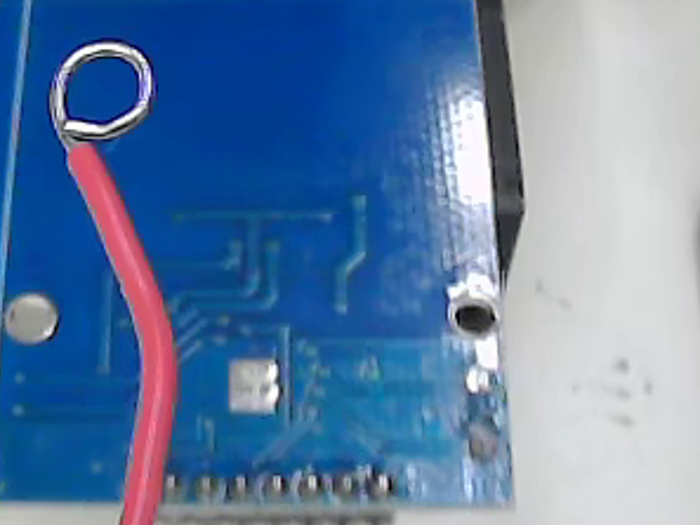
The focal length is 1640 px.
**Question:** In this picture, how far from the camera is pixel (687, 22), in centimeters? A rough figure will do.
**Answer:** 38 centimeters

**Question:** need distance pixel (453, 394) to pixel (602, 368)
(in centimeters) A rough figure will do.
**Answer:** 9 centimeters

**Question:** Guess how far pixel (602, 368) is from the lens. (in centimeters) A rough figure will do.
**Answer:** 34 centimeters

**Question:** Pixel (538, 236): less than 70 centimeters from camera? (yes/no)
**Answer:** yes

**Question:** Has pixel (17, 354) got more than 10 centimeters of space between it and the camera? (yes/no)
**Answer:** yes

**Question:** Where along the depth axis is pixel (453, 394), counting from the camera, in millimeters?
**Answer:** 253 millimeters

